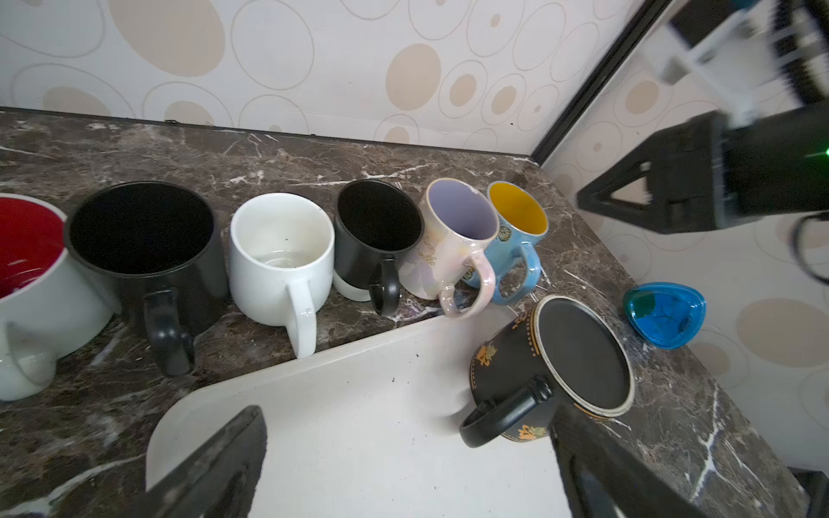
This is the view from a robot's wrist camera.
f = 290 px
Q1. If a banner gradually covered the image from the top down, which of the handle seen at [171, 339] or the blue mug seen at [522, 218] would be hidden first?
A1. the blue mug

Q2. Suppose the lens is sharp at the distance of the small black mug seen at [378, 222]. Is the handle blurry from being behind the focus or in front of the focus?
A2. in front of the focus

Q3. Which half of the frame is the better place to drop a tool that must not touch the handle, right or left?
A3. right

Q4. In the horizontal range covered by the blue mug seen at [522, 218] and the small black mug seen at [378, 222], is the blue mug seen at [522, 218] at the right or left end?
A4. right

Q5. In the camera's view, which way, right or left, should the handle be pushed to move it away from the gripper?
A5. left

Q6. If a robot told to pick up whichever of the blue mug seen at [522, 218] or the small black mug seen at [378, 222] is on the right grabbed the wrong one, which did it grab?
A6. the small black mug

